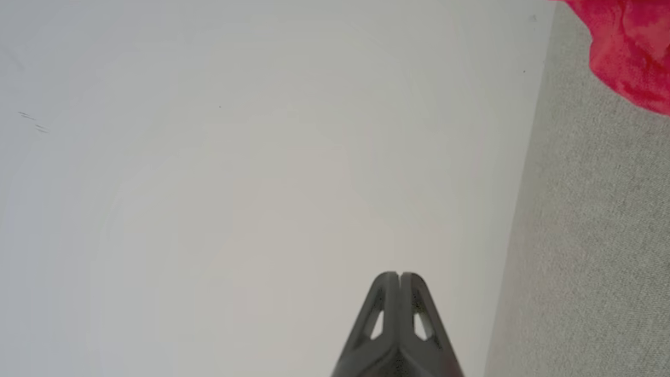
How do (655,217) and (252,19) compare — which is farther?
(252,19)

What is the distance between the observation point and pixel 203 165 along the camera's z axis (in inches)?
25.26

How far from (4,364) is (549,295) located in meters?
0.920

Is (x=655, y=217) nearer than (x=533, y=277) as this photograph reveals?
Yes

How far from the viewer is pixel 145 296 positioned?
2.359ft

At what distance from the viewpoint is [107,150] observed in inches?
25.59

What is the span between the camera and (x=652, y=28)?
0.502 feet

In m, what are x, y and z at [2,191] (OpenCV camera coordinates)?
(-0.490, 0.006, 0.686)

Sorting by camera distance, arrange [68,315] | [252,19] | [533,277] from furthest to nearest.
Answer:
[68,315] → [252,19] → [533,277]

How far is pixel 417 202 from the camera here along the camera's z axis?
25.00 inches

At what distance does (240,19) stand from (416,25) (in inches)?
8.89

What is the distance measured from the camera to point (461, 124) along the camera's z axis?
1.927 feet

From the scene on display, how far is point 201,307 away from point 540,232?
0.577 meters

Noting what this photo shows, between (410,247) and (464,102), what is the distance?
23.9 cm

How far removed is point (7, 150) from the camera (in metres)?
0.665

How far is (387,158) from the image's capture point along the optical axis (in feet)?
2.018

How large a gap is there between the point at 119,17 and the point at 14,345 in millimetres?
589

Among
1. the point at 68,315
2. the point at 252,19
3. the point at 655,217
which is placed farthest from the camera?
the point at 68,315

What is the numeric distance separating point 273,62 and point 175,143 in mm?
184

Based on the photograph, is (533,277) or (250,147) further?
(250,147)

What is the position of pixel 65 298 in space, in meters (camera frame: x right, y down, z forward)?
(-0.435, 0.181, 0.733)

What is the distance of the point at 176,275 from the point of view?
702 mm

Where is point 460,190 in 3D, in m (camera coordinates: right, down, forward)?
(0.191, 0.004, 0.622)
